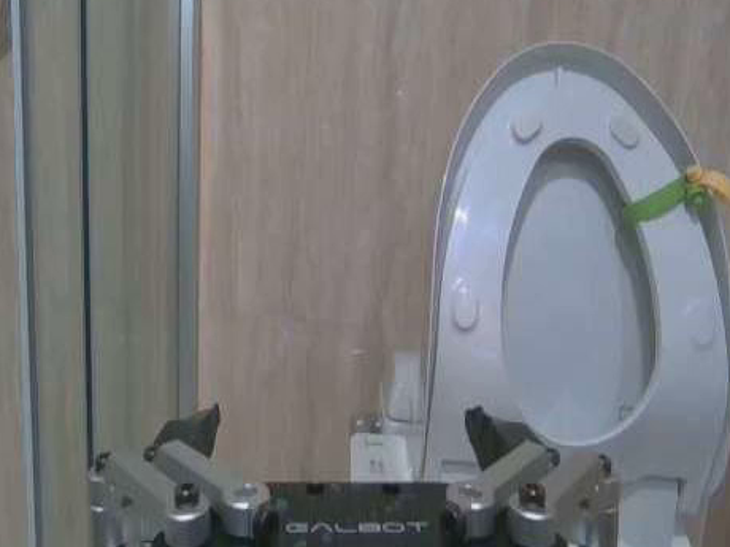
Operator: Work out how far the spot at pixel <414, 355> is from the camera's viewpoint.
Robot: The camera is 0.940 m from the spot at pixel <414, 355>.
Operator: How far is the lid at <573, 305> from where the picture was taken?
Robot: The lid at <573, 305> sits about 0.747 m away.
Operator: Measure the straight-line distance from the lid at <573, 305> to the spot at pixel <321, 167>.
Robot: 0.482 m or so.
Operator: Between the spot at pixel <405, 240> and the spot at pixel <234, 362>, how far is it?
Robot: roughly 0.384 m
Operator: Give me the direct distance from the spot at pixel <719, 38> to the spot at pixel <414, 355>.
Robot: Around 0.714 m.
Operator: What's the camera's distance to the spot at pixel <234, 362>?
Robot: Roughly 1.011 m.
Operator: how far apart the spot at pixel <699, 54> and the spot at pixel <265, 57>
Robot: approx 0.804 m
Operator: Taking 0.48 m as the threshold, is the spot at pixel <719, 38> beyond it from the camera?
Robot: yes
